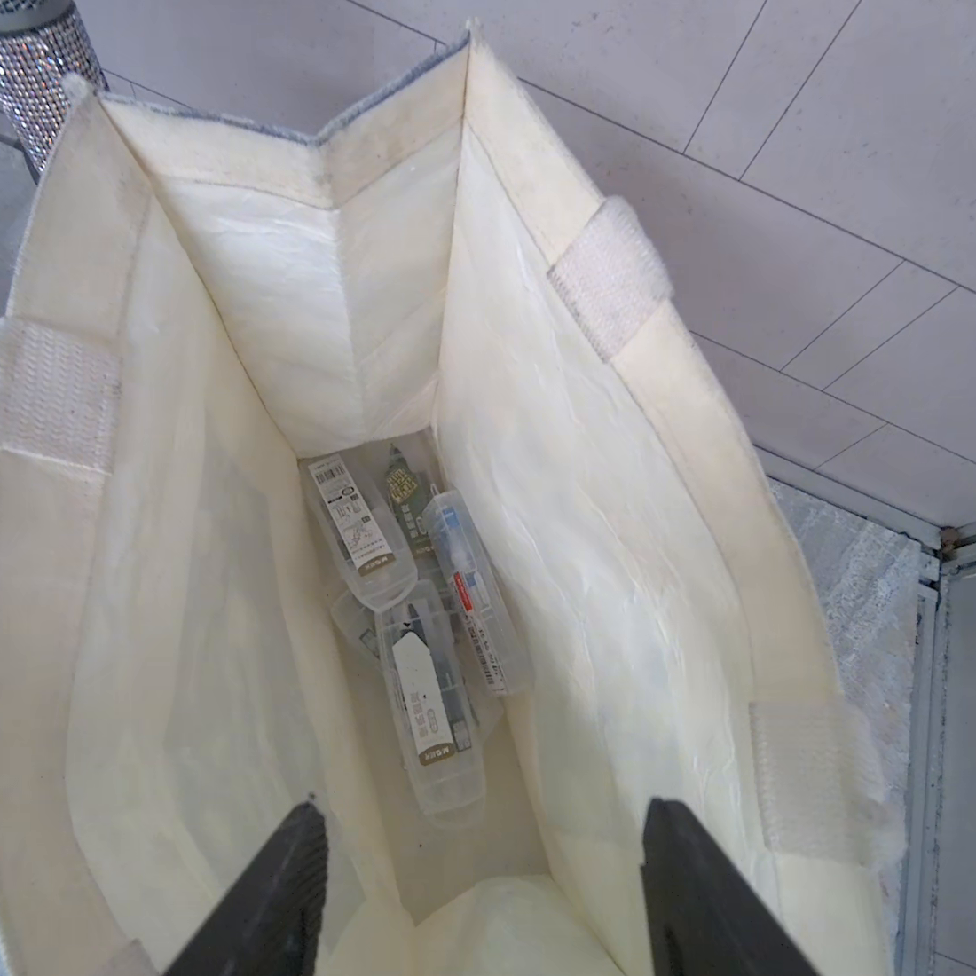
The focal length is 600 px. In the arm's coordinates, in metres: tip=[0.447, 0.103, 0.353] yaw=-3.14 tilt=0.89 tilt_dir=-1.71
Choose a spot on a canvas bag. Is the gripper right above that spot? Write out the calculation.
Canvas bag: at (631, 497)
Going straight down, the gripper lands at: (400, 782)
Error right in the image ~ 0.071 m
Error up in the image ~ 0.098 m
Image right, in the arm's axes = (cos(yaw), sin(yaw)) = (cos(-3.14), sin(-3.14)) = (-1.000, -0.002)
Image up, in the arm's axes = (-sin(yaw), cos(yaw)) = (0.002, -1.000)
Move = error right * image right + error up * image up = 0.071 * (-1.000, -0.002) + 0.098 * (0.002, -1.000) = (-0.071, -0.098) m
New position = tip + move = (0.447, 0.103) + (-0.071, -0.098) = (0.376, 0.005) m
Length of the move = sqrt((-0.071)**2 + (-0.098)**2) = 0.121 m
Lined up (within 0.02 m)? 0.121 >= 0.02, so no
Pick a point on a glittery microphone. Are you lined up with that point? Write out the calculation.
Glittery microphone: at (32, 43)
Going straight down, the gripper lands at: (400, 782)
Error right in the image ~ -0.155 m
Error up in the image ~ 0.219 m
Image right, in the arm's axes = (cos(yaw), sin(yaw)) = (cos(-3.14), sin(-3.14)) = (-1.000, -0.002)
Image up, in the arm's axes = (-sin(yaw), cos(yaw)) = (0.002, -1.000)
Move = error right * image right + error up * image up = -0.155 * (-1.000, -0.002) + 0.219 * (0.002, -1.000) = (0.155, -0.219) m
New position = tip + move = (0.447, 0.103) + (0.155, -0.219) = (0.602, -0.116) m
Length of the move = sqrt(0.155**2 + (-0.219)**2) = 0.268 m
Lined up (within 0.02 m)? 0.268 >= 0.02, so no
